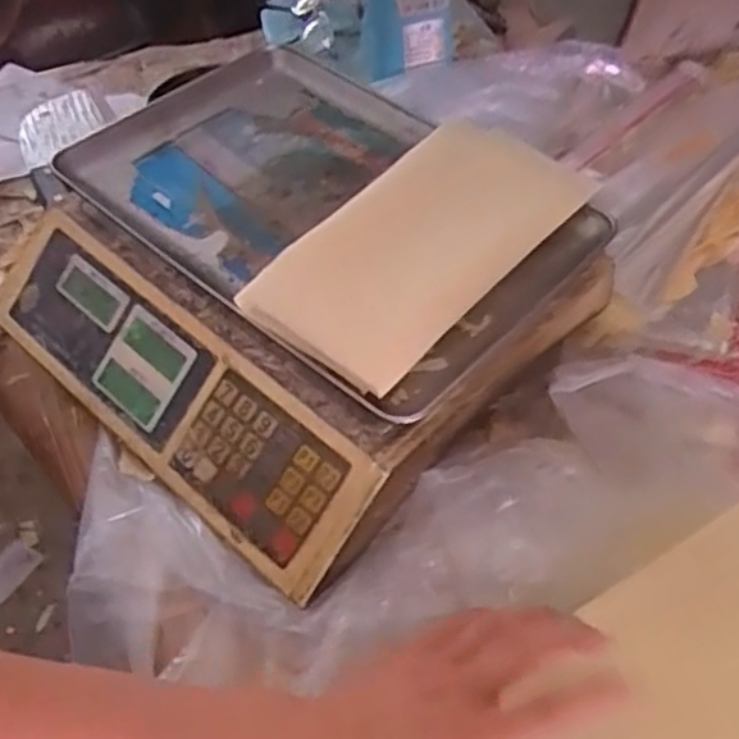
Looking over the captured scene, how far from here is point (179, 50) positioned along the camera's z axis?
0.90 m

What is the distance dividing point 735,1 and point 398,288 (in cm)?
55.9

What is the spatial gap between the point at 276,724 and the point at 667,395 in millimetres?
346

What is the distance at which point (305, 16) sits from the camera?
33.06 inches

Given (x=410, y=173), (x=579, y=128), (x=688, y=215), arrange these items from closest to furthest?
(x=410, y=173) < (x=688, y=215) < (x=579, y=128)

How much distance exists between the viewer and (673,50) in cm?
82.4

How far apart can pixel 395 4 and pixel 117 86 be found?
0.33 m

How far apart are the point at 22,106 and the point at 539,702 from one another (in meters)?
0.75

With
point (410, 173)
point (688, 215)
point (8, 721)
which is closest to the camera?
point (8, 721)

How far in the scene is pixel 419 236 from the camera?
512 mm

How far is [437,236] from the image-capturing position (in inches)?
20.18

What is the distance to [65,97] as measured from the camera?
839mm

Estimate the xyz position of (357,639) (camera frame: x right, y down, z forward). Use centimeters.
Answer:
(-0.7, 15.1, 45.1)

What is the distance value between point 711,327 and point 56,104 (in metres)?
0.67

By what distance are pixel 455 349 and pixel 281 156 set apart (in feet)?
0.72

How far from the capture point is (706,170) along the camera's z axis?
2.285 feet

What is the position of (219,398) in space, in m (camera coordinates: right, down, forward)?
(-0.094, 0.018, 0.504)

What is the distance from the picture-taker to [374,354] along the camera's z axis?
18.04 inches

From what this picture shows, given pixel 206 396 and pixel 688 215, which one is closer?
pixel 206 396

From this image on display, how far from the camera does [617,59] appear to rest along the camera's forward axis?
2.590 feet

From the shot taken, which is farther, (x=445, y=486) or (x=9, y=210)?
(x=9, y=210)

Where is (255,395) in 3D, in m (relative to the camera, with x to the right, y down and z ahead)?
(-0.070, 0.016, 0.496)

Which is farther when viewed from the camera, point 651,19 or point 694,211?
point 651,19
